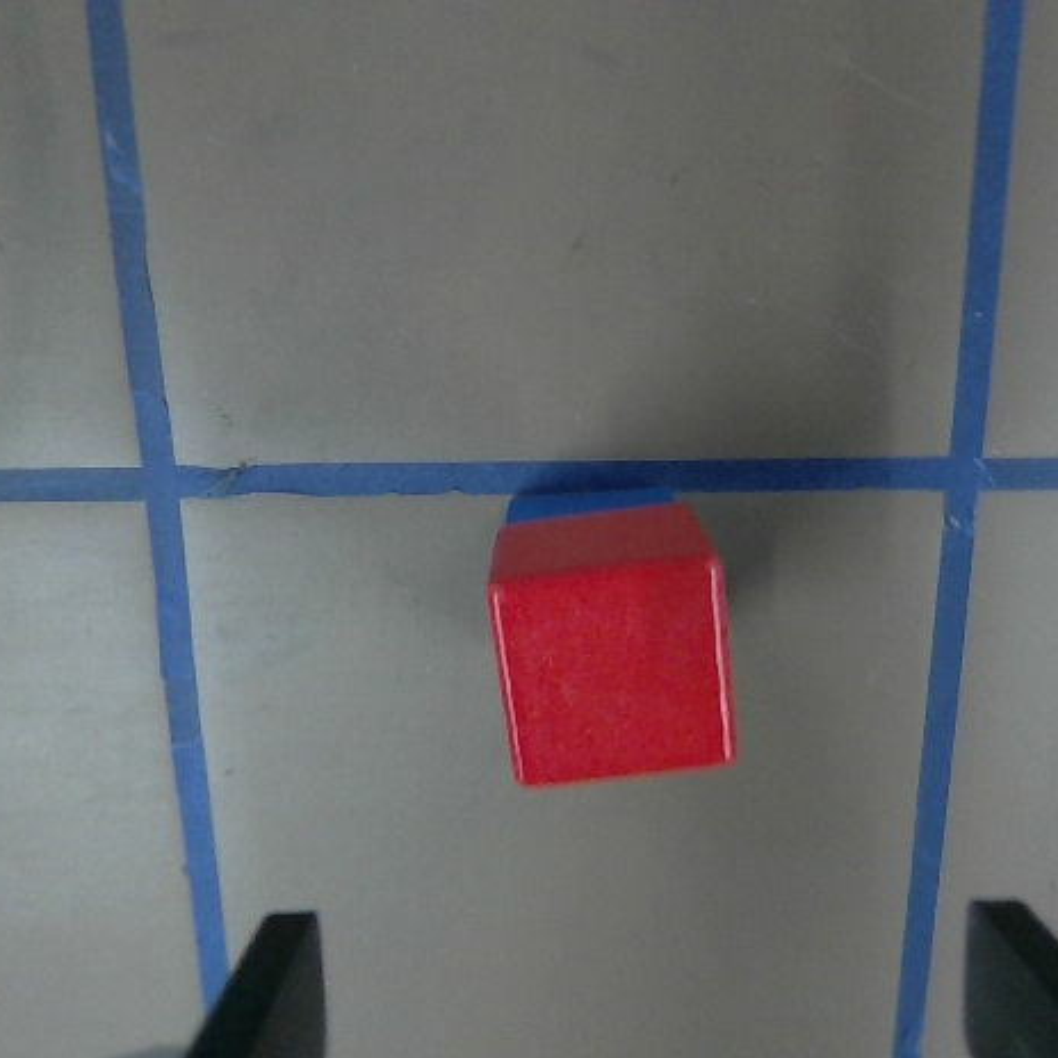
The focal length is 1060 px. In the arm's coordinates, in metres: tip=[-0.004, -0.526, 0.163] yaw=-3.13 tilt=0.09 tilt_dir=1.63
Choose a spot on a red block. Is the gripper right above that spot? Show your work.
Red block: at (607, 603)
Where the gripper would land: (611, 740)
Offset right in the image ≈ -0.001 m
Offset up in the image ≈ 0.031 m
Image right, in the arm's axes = (cos(yaw), sin(yaw)) = (cos(-3.13), sin(-3.13)) = (-1.000, -0.012)
Image up, in the arm's axes = (-sin(yaw), cos(yaw)) = (0.012, -1.000)
Move = offset right · image right + offset up · image up = -0.001 · (-1.000, -0.012) + 0.031 · (0.012, -1.000) = (0.001, -0.031) m
Goal = tip + move = (-0.004, -0.526) + (0.001, -0.031) = (-0.003, -0.557) m
Length of the move = √(0.001² + (-0.031)²) = 0.031 m
Lined up (within 0.02 m)? 0.031 ≥ 0.02, so no
